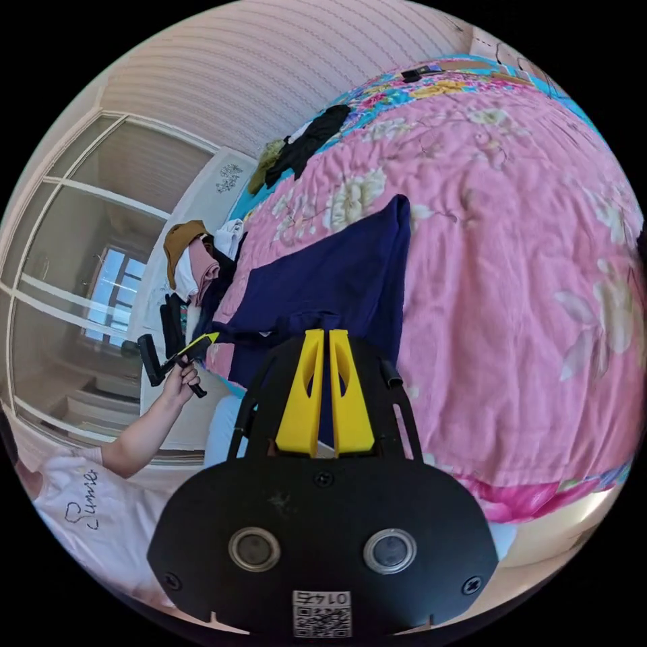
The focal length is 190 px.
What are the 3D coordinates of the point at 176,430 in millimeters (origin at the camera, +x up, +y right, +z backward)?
(-842, -1236, -1158)

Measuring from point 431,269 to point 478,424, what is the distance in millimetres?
174

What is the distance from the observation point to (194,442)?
1259 mm

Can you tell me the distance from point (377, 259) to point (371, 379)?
0.202 meters

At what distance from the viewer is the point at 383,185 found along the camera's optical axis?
288 mm

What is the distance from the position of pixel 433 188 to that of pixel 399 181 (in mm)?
76

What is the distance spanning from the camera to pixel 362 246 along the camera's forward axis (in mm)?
269

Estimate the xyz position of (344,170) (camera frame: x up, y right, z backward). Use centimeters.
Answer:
(41.0, 5.2, -38.6)

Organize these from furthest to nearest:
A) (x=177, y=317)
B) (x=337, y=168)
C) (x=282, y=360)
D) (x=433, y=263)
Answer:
(x=177, y=317) → (x=337, y=168) → (x=433, y=263) → (x=282, y=360)

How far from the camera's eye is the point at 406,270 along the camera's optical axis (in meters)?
0.218

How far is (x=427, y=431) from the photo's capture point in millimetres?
163

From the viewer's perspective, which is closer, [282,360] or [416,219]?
[282,360]

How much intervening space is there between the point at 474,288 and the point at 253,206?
1.276 m

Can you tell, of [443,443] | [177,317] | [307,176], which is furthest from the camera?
[177,317]

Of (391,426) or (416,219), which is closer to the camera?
(391,426)

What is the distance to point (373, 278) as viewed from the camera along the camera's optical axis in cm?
23.3

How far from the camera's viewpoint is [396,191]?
26.4cm

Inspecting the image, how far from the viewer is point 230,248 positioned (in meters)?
0.741

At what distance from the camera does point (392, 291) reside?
21.7cm

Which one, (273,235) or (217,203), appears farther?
(217,203)

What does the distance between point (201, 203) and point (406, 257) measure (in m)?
1.820

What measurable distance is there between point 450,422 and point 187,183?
7.294ft

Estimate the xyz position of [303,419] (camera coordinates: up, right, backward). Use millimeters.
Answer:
(-34, -8, -66)
